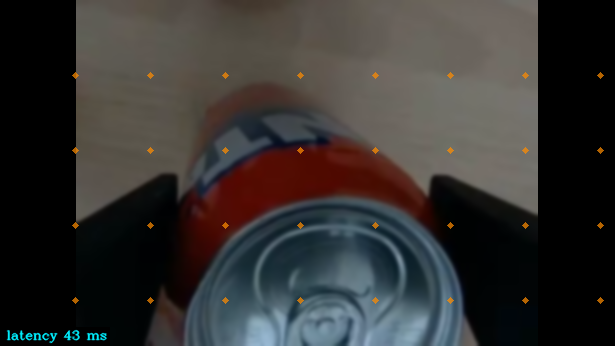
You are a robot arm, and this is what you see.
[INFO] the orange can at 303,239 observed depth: 8.0 centimeters.
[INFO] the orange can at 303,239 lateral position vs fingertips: Left by 0.3 centimeters.
